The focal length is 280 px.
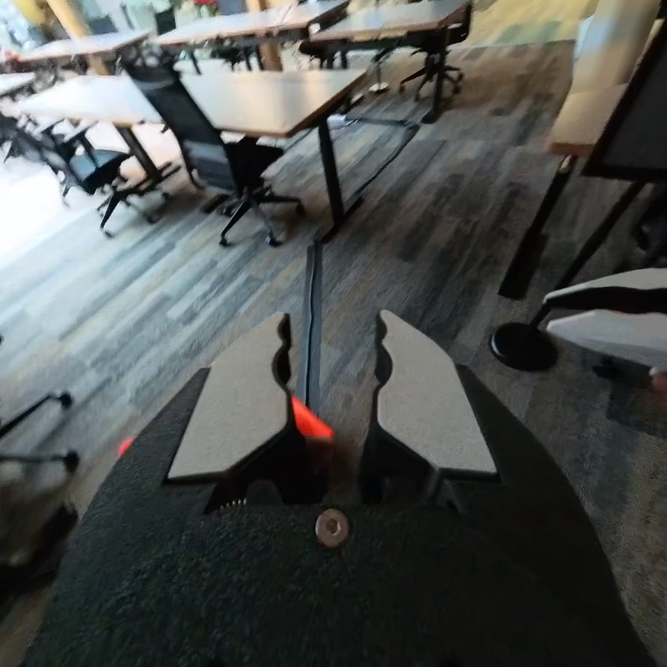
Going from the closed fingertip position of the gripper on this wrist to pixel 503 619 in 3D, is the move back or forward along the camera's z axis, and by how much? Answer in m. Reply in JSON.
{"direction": "back", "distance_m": 0.105}

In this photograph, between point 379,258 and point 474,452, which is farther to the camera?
point 379,258

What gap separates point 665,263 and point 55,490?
2.547 m

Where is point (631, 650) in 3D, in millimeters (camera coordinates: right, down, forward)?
(42, 45, 40)

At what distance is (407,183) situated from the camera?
218.1cm

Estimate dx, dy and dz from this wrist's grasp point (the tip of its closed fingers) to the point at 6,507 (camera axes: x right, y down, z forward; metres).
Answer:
(-1.506, 0.809, 1.144)

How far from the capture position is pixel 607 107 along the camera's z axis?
0.882 m

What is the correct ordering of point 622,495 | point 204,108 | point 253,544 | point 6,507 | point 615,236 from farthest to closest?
point 204,108 → point 615,236 → point 6,507 → point 622,495 → point 253,544

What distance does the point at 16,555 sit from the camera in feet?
3.822

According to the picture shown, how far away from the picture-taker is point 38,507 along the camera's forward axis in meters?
1.263

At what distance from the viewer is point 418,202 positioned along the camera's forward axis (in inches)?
79.56

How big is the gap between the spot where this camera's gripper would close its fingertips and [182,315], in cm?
191.8

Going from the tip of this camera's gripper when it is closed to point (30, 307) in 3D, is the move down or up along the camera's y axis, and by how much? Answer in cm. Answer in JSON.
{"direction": "up", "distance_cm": 18.4}

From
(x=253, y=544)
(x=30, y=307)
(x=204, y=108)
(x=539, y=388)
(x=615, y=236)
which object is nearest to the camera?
(x=253, y=544)

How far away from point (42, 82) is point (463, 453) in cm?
847.2

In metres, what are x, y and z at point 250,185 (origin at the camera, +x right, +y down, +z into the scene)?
(-0.529, -0.945, 1.785)

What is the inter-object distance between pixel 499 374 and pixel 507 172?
5.482 ft

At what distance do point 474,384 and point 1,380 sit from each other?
2.705 m

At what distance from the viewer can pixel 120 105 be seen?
2066 mm

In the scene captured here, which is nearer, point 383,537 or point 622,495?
point 383,537

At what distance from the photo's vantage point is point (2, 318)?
6.883ft

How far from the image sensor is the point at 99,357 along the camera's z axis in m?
1.712

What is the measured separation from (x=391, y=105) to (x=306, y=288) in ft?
8.894

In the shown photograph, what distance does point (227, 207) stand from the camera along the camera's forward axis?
2301 mm

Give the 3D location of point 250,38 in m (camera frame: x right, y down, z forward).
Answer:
(-0.872, -3.101, 2.944)

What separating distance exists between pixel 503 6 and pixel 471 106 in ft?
12.271

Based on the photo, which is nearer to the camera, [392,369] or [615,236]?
[392,369]
